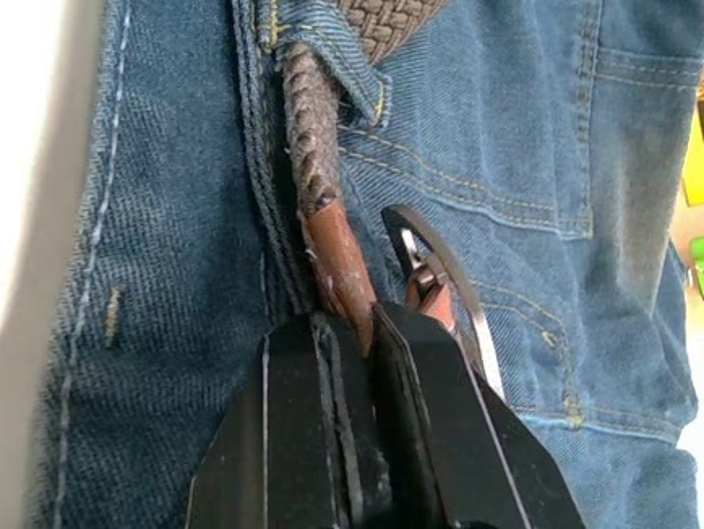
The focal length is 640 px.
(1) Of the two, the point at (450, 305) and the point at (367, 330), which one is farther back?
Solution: the point at (450, 305)
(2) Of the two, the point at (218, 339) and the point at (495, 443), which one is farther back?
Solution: the point at (218, 339)
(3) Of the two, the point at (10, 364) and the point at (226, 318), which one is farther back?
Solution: the point at (226, 318)
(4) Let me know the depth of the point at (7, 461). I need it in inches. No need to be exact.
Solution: 3 inches
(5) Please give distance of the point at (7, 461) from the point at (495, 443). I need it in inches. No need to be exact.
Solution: 2 inches
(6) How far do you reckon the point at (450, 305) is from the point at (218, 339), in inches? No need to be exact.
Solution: 2 inches
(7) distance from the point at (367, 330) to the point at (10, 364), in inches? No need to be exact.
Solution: 2 inches
